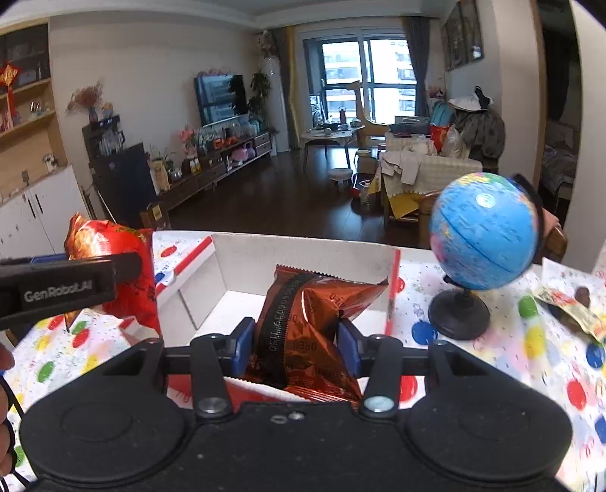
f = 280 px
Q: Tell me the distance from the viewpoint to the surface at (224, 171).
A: Approx. 3396 mm
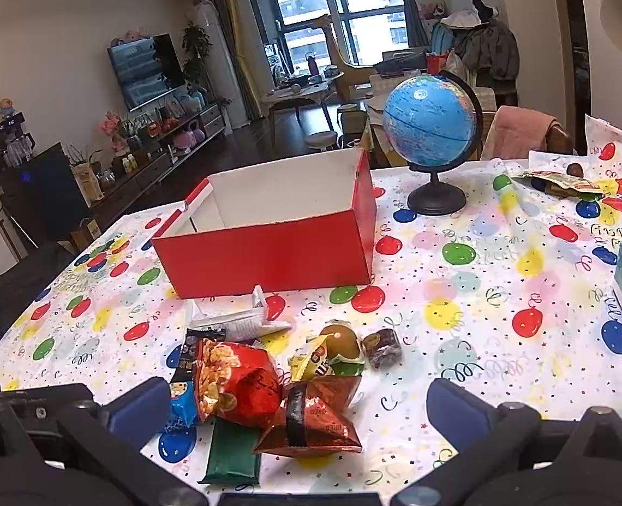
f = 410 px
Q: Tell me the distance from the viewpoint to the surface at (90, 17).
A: Approx. 2924 mm
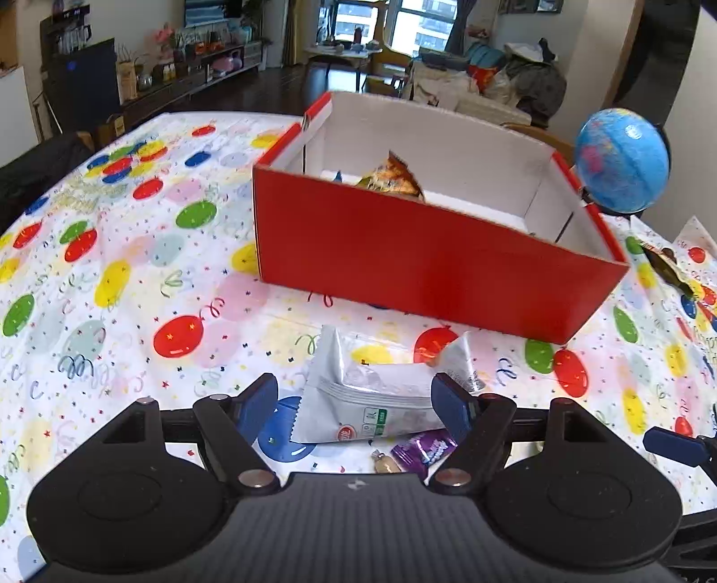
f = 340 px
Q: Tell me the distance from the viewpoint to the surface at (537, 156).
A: Approx. 335 mm
